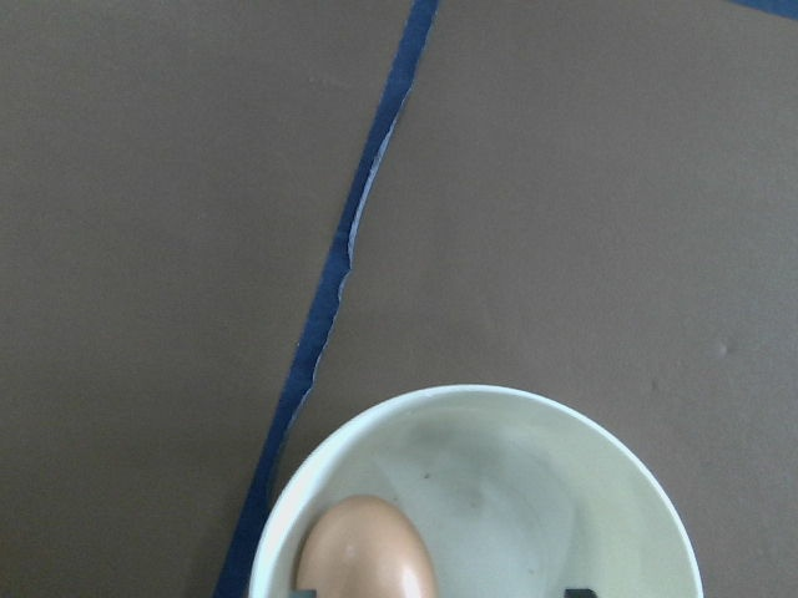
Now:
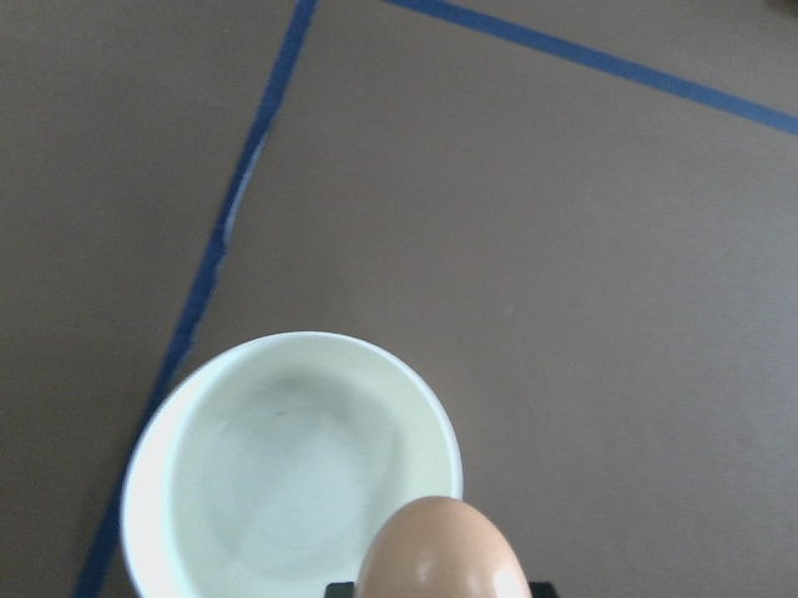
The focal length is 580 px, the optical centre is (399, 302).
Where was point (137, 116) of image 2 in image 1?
[243, 103]
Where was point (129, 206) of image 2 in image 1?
[235, 212]
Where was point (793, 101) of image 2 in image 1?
out of view
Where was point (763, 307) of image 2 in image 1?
out of view
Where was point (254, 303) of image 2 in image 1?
[387, 329]
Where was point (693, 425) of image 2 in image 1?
out of view
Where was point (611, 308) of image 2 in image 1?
out of view
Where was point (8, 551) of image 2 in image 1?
out of view
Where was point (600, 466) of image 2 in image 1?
out of view
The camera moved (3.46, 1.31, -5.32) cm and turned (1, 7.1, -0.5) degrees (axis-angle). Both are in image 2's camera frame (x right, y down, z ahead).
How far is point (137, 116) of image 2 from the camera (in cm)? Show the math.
Same point in image 1: (243, 103)
Lens distortion: small
Without the rotation = (243, 103) rotated by (-1, -7.1, 0.5) degrees = (166, 104)
Shift in x = 166 - 137 = 29 px
Pixels from centre = 166 - 399 = -233 px
Depth = (focal length · move right - pixels from centre · move ahead) / shift = (580 · 3.46 - (-233) · (-5.32)) / 29 = (2006.8 - 1239.56) / 29 = 767.24 / 29 = 26.5 cm
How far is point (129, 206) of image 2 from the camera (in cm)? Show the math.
Same point in image 1: (235, 212)
Lens distortion: small
Without the rotation = (235, 212) rotated by (-1, -7.1, 0.5) degrees = (155, 217)
Shift in x = 155 - 129 = 26 px
Pixels from centre = 155 - 399 = -244 px
Depth = (focal length · move right - pixels from centre · move ahead) / shift = (580 · 3.46 - (-244) · (-5.32)) / 26 = (2006.8 - 1298.08) / 26 = 708.72 / 26 = 27.3 cm
